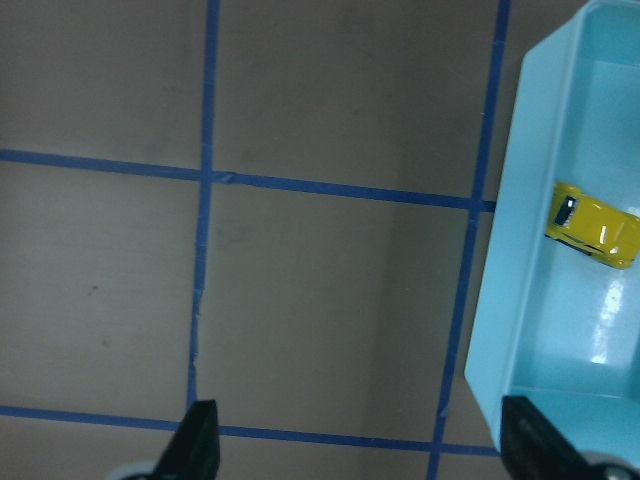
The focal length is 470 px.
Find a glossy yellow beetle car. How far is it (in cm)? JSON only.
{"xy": [605, 232], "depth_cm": 38.1}
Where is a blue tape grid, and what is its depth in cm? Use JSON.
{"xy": [205, 175], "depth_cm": 40.2}
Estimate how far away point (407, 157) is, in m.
0.40
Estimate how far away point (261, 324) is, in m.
0.43
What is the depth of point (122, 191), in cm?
40.3
